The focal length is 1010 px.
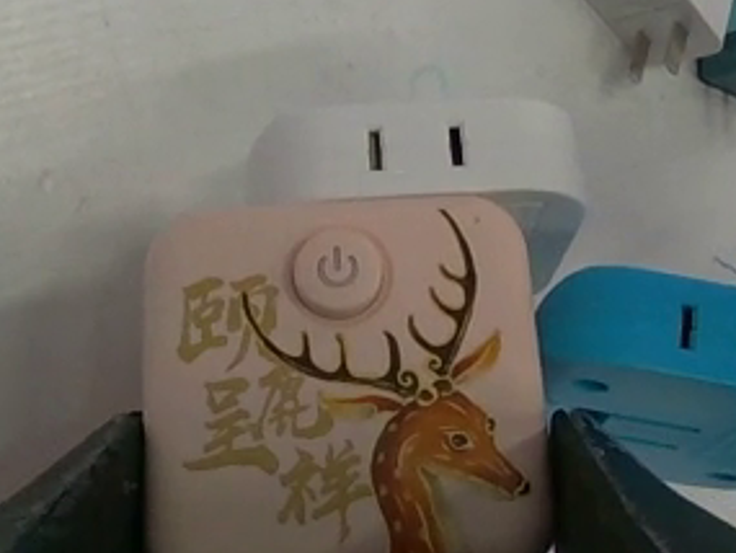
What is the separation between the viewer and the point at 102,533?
0.120 metres

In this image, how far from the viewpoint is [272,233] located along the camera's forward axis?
145 mm

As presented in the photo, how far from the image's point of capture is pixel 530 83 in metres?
0.271

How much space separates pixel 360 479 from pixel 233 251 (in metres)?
0.037

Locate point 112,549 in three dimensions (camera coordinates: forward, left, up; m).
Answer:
(0.124, 0.031, -0.033)

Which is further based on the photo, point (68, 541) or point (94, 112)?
point (94, 112)

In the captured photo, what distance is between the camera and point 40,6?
0.588ft

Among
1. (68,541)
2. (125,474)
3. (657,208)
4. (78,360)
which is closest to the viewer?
(68,541)

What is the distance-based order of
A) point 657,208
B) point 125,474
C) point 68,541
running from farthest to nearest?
1. point 657,208
2. point 125,474
3. point 68,541

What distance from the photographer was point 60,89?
18.1 centimetres

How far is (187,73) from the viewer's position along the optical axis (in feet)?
0.652

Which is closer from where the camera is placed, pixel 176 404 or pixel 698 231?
pixel 176 404

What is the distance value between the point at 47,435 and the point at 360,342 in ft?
0.222

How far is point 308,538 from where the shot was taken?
132mm

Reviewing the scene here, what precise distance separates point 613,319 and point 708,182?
202mm

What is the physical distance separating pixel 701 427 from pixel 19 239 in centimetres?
11.8

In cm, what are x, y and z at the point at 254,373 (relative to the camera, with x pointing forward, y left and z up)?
(13.8, 1.5, -1.3)

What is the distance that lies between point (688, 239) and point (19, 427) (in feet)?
0.731

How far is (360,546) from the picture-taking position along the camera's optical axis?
0.132 metres

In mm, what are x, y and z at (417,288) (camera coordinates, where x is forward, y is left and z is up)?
(142, -7, -2)

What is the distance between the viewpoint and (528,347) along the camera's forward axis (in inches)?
5.54

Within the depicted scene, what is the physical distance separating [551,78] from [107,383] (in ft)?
0.505

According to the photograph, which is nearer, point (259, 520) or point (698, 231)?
point (259, 520)
